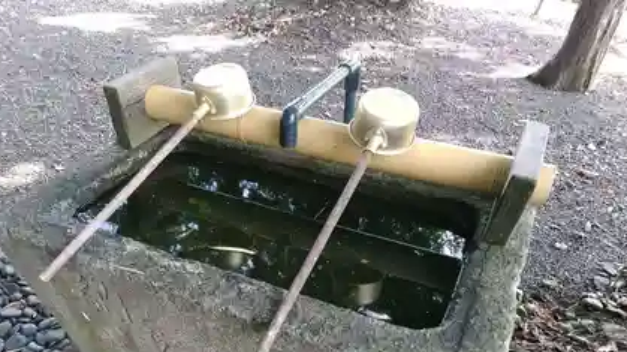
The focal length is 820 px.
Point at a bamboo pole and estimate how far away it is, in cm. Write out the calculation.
Location: (346, 152)
Edges: (145, 104), (549, 187)
Size in pixels = √((549 - 145)² + (187 - 104)²) = 412 px
Actual size ≈ 59.2 cm
Depth = focal length · actual size / size in pixels = 820 · 59.2 / 412 = 117.8 cm
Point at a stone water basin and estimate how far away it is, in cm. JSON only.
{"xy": [234, 271], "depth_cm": 125.6}
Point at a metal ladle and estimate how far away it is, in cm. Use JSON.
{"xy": [373, 137], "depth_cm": 111.1}
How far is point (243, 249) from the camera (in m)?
1.327
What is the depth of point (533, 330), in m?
1.871
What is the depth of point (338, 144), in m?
1.196
